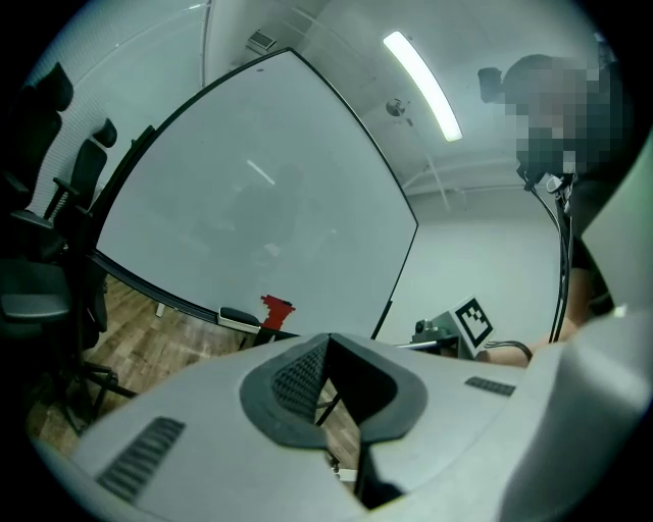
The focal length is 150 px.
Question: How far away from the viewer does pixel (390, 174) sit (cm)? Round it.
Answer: 59

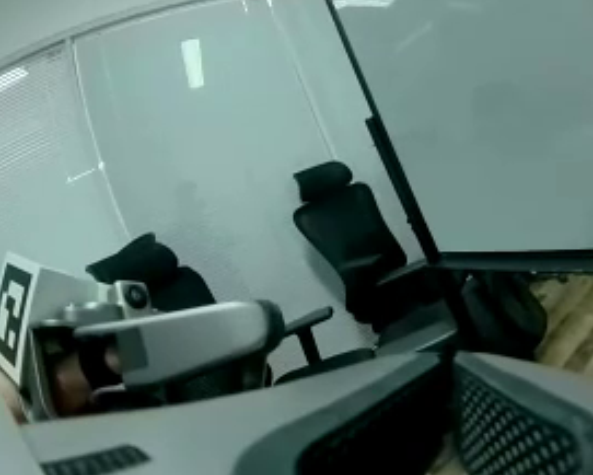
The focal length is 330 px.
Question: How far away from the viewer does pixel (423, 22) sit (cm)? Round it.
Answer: 34

